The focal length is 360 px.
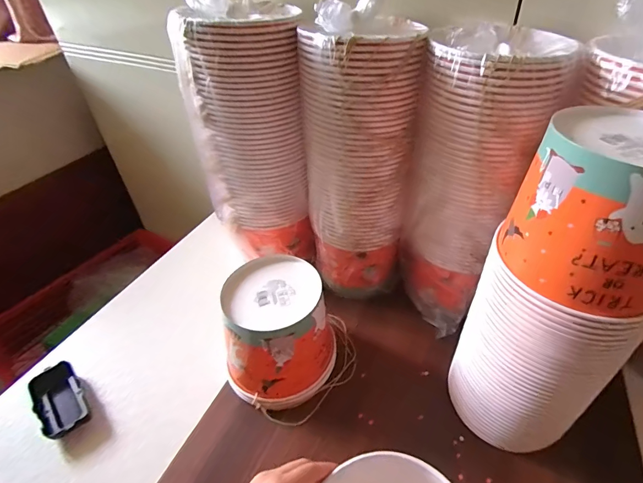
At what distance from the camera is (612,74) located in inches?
12.54

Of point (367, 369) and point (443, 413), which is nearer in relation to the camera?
point (443, 413)

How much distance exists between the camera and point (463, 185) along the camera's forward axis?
43.8cm

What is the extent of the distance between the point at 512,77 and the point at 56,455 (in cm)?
70.2

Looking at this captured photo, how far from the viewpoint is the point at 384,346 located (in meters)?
0.61

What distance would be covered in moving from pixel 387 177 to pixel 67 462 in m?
0.55

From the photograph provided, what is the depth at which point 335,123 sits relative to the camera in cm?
46.5

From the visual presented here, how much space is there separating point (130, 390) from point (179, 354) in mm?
82

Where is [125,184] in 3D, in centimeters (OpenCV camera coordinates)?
(-68.5, -20.9, 136.3)

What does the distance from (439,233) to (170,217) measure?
4.483 ft

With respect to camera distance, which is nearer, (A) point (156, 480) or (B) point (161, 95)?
(A) point (156, 480)

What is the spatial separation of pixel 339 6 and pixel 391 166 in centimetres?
21.0

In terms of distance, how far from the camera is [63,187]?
114.7 cm

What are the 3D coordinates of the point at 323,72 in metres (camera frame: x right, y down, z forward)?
(0.004, -0.204, 0.428)

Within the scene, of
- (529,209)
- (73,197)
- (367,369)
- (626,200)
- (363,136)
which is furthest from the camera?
(73,197)

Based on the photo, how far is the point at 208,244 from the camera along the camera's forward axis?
0.82 m

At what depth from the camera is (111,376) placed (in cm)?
59.5

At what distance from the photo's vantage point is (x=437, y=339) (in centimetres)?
59.9

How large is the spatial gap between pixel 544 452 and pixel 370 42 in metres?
0.55

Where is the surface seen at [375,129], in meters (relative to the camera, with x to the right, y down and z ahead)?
(0.071, -0.147, 0.458)

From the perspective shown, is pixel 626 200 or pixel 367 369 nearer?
pixel 626 200

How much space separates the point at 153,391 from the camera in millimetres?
578

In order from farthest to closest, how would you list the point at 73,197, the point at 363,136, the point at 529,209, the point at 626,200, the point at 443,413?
the point at 73,197 > the point at 443,413 > the point at 363,136 > the point at 529,209 > the point at 626,200
